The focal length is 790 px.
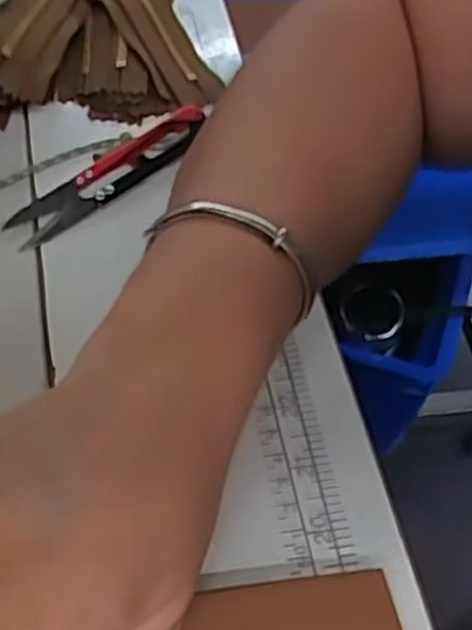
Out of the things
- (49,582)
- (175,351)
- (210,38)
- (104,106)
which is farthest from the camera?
(210,38)

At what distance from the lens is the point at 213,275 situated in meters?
0.257

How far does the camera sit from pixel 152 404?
22.2cm

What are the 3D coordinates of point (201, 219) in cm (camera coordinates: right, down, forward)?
(-1.2, -3.1, 27.3)

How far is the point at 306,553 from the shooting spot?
26.0 centimetres

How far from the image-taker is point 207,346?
9.47 inches

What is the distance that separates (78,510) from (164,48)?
0.291 m

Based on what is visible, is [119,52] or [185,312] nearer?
[185,312]

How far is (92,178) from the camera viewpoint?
1.183ft

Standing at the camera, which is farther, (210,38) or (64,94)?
(210,38)

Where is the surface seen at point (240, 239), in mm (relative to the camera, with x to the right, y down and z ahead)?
(1, -24, 268)

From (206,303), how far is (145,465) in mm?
63

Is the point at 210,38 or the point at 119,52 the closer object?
the point at 119,52

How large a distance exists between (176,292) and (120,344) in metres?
0.026

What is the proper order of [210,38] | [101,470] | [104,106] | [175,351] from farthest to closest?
[210,38], [104,106], [175,351], [101,470]

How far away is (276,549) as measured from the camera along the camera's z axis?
260mm

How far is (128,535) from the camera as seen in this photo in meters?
0.193

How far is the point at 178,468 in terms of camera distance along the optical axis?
0.212 metres

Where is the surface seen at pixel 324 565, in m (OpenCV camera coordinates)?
(0.030, 0.083, 0.257)

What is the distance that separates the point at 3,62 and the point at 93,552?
0.275 m

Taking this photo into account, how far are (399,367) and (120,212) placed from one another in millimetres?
545

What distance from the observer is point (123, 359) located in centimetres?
23.5

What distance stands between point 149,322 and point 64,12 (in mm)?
249
